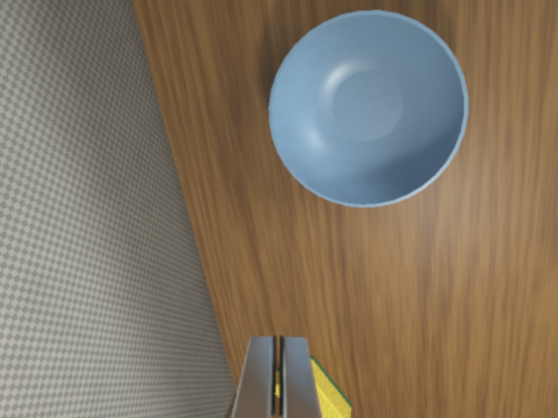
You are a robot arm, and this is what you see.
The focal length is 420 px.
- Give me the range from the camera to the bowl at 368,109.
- 41.4 cm, roughly.
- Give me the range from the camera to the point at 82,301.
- 71.9 cm, roughly.
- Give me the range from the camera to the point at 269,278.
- 53.6 cm, roughly.
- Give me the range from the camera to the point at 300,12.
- 39.9 cm, roughly.
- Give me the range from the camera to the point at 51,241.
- 66.2 cm, roughly.
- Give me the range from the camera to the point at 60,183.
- 68.7 cm, roughly.
